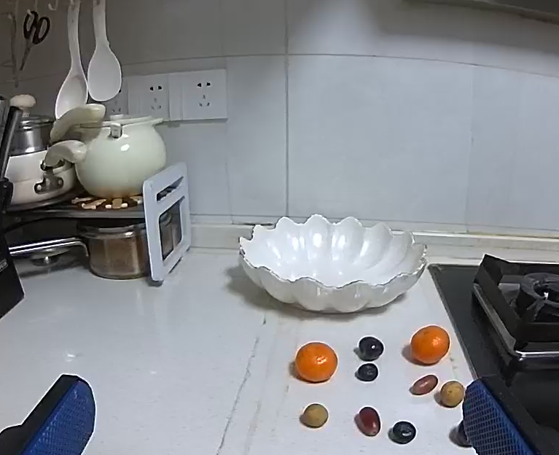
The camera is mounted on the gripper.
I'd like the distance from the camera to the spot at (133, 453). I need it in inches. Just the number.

13.9

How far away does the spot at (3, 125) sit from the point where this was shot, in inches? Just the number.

20.9

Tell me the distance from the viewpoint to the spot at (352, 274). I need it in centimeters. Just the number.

72.2

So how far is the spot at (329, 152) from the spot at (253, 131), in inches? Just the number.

5.5

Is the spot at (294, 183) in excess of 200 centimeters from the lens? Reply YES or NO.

NO.

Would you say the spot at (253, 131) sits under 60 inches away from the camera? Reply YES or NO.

YES.

